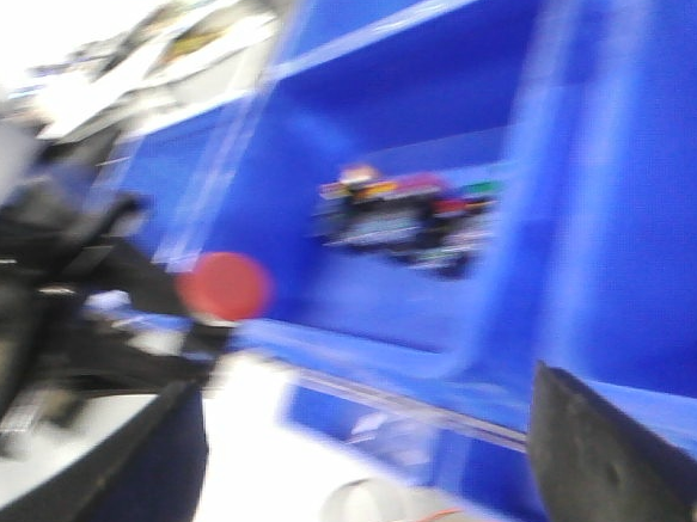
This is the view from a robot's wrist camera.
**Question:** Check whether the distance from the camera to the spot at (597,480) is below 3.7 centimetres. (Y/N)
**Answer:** N

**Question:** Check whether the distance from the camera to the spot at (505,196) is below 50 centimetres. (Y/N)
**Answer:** Y

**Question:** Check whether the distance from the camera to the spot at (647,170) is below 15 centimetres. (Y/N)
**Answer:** N

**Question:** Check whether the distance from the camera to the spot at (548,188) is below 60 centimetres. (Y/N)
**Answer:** Y

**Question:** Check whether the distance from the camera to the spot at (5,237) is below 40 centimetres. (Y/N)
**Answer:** Y

